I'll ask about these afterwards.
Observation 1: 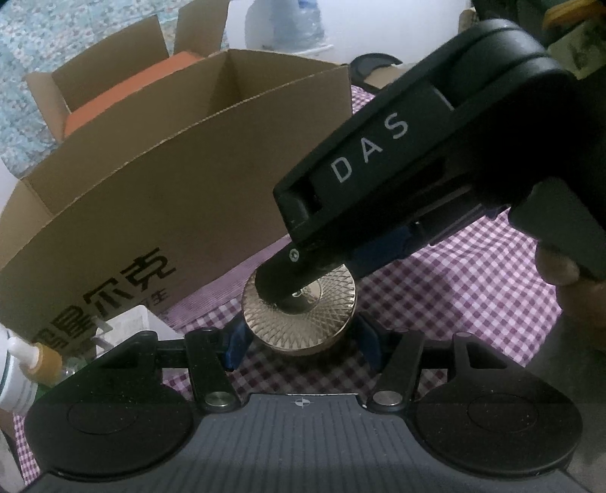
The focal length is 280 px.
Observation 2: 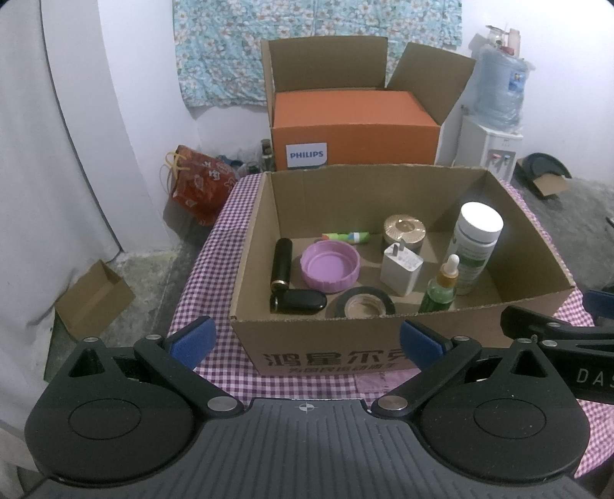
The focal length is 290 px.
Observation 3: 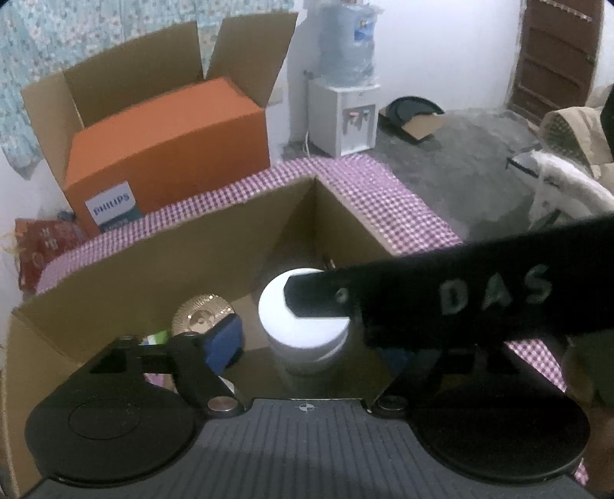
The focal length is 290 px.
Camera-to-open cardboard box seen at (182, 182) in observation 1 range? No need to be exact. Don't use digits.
one hundred thirty-seven millimetres

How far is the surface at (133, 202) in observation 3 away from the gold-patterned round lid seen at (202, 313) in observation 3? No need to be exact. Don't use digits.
three hundred seventy-five millimetres

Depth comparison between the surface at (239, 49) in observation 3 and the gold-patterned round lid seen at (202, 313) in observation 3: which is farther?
the surface at (239, 49) in observation 3

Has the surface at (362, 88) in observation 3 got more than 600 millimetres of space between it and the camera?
yes

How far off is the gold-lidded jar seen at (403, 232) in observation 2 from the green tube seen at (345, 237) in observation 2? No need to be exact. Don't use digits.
seventy-nine millimetres

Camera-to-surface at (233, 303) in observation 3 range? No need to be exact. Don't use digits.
two hundred seventy-three millimetres

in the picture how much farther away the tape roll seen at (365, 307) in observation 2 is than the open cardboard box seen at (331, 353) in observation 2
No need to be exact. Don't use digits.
eighty-one millimetres

